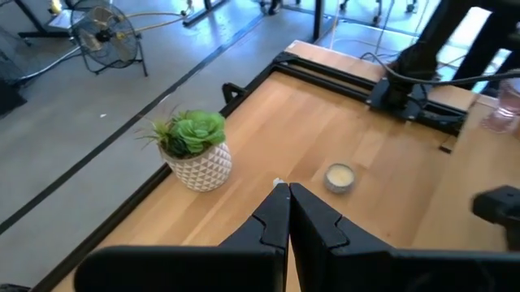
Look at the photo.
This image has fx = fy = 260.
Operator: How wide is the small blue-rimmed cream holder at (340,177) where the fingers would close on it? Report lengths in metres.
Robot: 0.064 metres
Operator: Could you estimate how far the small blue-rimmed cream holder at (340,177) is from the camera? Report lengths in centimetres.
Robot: 55.0 centimetres
